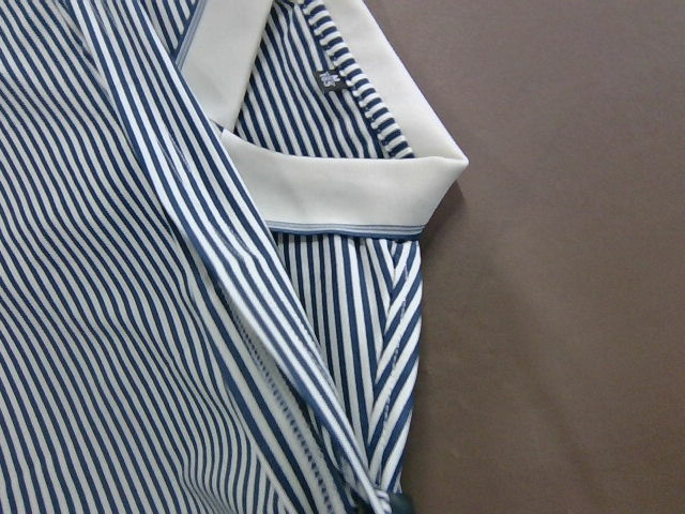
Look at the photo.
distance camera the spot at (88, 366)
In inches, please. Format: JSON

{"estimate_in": 10.9}

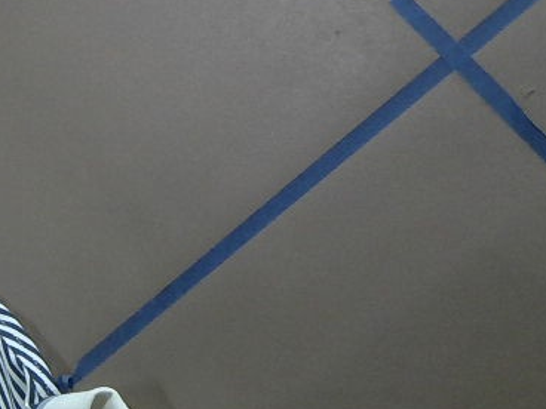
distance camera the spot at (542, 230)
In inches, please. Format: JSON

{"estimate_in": 12.6}

